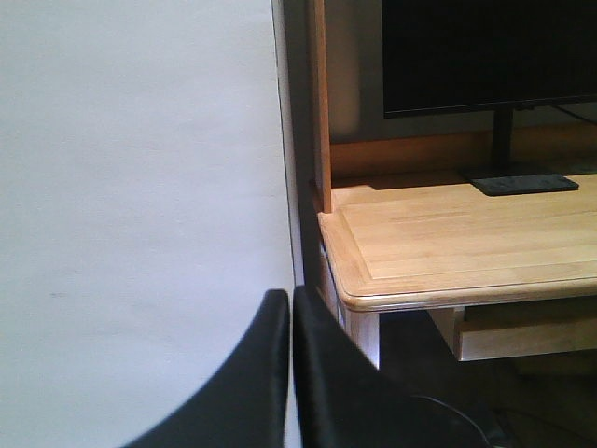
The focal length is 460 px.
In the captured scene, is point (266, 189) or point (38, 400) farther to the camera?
point (38, 400)

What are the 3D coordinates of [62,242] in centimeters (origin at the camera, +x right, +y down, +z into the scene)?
(-41.4, 6.9, 84.7)

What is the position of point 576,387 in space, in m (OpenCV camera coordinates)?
(0.848, 0.544, 1.381)

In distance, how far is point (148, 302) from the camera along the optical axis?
0.894 meters

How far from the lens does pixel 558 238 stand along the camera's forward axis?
67.2cm

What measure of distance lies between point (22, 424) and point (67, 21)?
0.826 m

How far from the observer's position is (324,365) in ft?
0.267

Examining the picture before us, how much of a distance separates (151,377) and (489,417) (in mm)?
936

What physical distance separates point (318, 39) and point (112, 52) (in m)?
0.329

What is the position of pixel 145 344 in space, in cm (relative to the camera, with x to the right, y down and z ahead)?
(-28.8, 28.0, 92.6)

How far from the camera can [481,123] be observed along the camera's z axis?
1.055m

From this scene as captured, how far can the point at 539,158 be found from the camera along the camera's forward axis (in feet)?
3.443

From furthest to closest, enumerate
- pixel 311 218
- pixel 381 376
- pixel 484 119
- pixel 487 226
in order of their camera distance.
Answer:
pixel 484 119, pixel 311 218, pixel 487 226, pixel 381 376

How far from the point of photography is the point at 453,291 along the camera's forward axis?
0.559 metres

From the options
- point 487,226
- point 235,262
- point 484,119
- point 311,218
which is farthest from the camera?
point 484,119

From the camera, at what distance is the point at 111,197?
82.2 centimetres

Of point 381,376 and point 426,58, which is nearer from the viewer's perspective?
point 381,376

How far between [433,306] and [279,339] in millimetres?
508

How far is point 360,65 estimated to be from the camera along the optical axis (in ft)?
3.351

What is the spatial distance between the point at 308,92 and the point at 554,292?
57.6 centimetres

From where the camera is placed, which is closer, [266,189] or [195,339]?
[266,189]

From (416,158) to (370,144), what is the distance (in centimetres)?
10.9

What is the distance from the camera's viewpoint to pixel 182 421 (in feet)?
0.212
